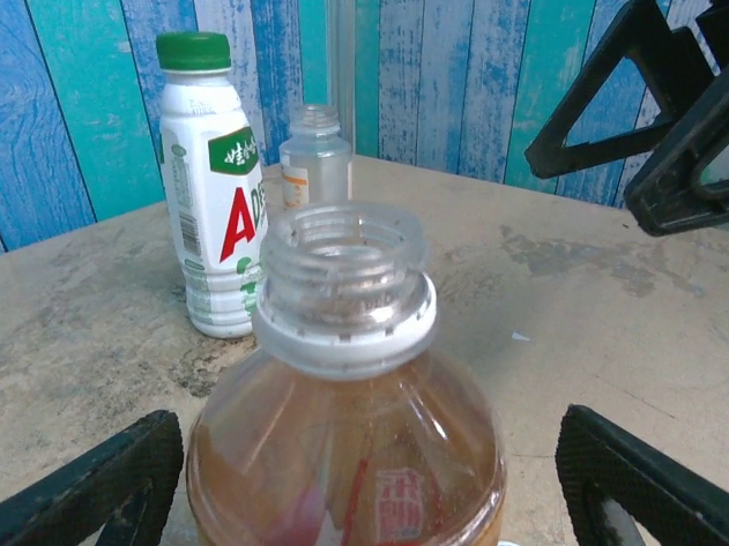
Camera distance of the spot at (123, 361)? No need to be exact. about 31 cm
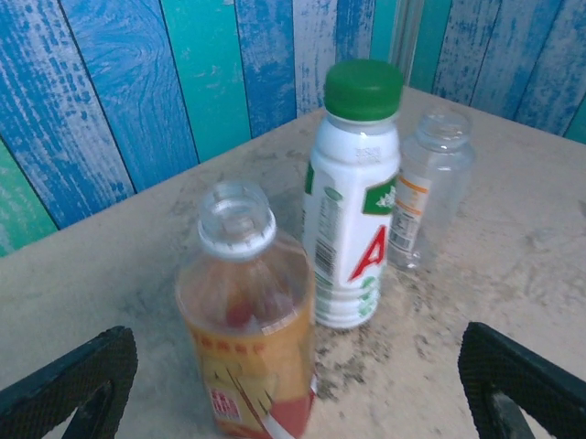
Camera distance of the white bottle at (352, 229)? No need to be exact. about 22 cm
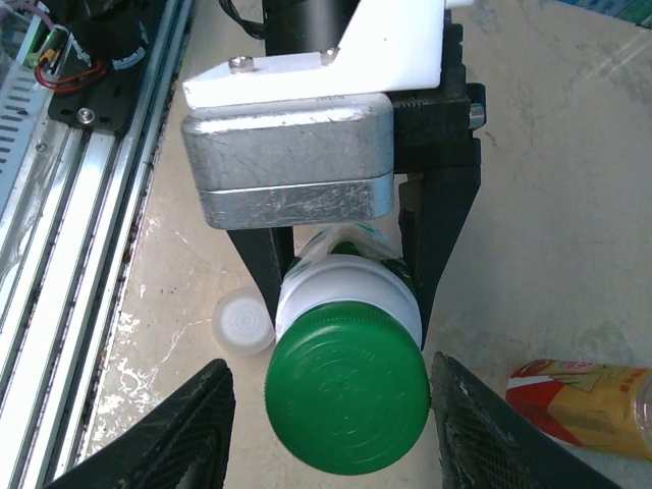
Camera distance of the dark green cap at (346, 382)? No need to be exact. about 9 cm
